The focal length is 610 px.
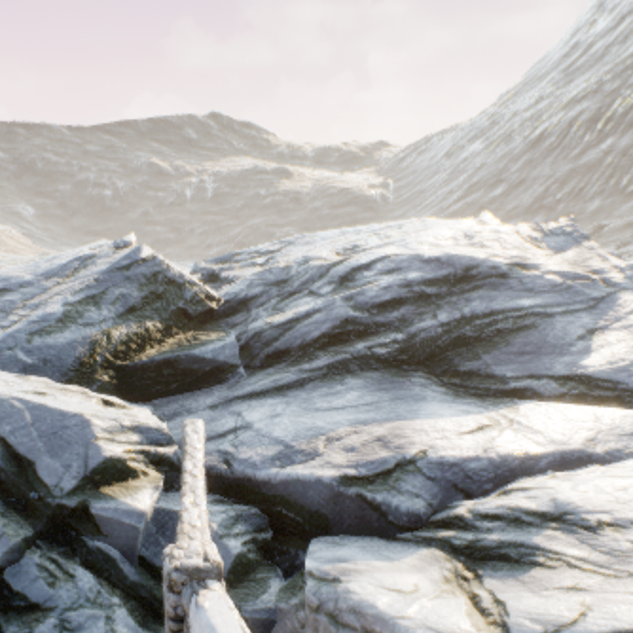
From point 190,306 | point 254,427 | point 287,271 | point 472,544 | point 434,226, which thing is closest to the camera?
point 472,544

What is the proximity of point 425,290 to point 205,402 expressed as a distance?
23.1ft

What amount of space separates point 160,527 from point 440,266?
11.6 m

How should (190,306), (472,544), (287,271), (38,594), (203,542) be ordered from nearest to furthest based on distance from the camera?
(203,542) < (38,594) < (472,544) < (190,306) < (287,271)

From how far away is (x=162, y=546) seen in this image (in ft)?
32.4

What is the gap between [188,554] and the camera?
7.46 meters

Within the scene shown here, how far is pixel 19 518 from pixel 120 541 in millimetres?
1699

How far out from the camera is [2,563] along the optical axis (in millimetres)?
8494

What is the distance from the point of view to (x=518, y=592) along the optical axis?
27.7 ft

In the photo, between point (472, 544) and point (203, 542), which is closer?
point (203, 542)

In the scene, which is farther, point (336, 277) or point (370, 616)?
point (336, 277)

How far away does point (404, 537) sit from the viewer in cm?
1070

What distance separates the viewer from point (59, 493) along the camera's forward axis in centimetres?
945

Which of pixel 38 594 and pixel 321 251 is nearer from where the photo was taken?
pixel 38 594

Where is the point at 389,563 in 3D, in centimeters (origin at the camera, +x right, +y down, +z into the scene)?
(114, 401, 971)

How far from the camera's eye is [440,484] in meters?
11.4

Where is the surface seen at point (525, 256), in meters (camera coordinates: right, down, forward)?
(6.30, -1.75, 19.78)

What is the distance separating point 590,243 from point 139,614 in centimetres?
1779

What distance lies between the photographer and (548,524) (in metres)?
9.63

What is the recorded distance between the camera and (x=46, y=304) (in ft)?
50.6

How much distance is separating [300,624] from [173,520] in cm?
281

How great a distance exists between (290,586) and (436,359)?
792cm

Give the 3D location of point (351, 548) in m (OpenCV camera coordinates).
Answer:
(0.58, 4.06, 10.43)
